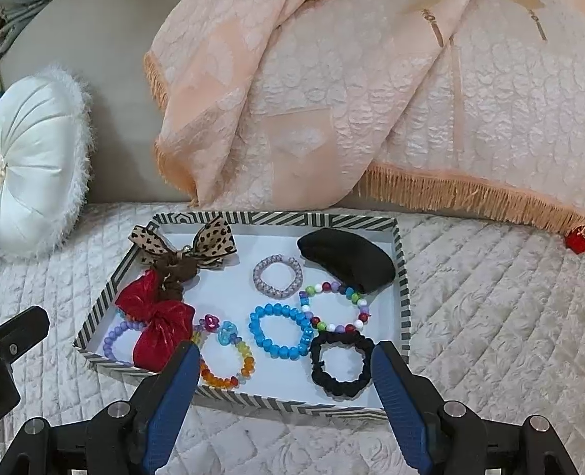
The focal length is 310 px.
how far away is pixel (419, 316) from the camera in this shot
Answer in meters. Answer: approximately 0.295 m
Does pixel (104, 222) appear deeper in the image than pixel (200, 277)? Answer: yes
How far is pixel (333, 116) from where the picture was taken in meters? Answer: approximately 0.358 m
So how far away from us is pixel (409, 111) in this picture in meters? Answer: approximately 0.333 m
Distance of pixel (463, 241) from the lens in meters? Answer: approximately 0.370 m
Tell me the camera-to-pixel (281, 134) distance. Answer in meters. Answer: approximately 0.401 m
